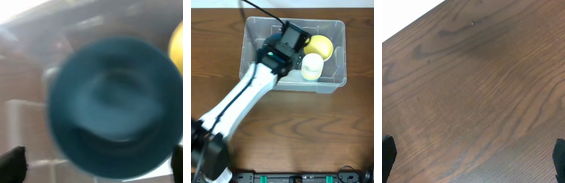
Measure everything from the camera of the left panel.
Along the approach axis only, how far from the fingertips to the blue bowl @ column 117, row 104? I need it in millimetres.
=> Approx. 155 millimetres.
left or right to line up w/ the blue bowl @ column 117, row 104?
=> Right.
